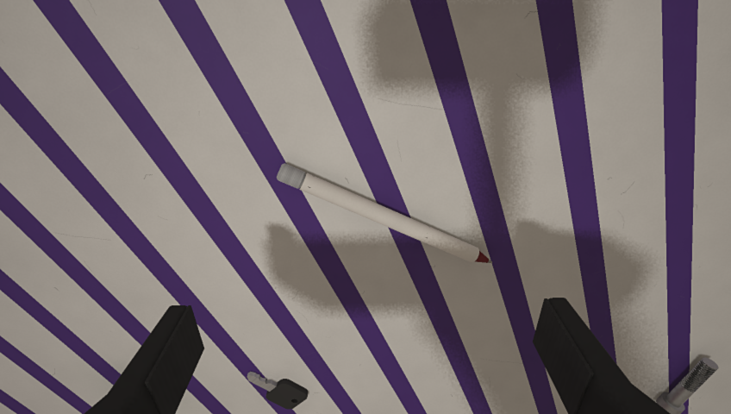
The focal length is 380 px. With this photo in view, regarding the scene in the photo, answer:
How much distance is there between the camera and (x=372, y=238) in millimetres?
180

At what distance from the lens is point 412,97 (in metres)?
0.146

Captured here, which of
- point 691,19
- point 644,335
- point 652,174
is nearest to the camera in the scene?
point 691,19

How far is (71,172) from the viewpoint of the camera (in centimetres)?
16.3

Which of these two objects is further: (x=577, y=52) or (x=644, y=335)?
(x=644, y=335)

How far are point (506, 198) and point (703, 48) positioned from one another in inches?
3.39

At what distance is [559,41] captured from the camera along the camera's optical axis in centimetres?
13.7

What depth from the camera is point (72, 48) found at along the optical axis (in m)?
0.138

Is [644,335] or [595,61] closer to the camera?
[595,61]

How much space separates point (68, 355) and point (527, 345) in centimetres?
26.5

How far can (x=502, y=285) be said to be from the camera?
0.194 metres

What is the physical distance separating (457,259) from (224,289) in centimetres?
11.9

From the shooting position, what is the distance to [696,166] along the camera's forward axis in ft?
0.529

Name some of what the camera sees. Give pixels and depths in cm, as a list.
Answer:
- bolt (687,386): 22.3 cm
- pen (378,214): 16.5 cm
- key (280,391): 23.3 cm

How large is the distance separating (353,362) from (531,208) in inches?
5.25

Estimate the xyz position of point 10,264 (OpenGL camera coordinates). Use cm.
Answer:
(-17.5, -2.8, -18.8)

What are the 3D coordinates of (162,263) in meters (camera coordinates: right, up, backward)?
(-0.100, -0.028, -0.187)

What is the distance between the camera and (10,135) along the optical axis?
154 millimetres
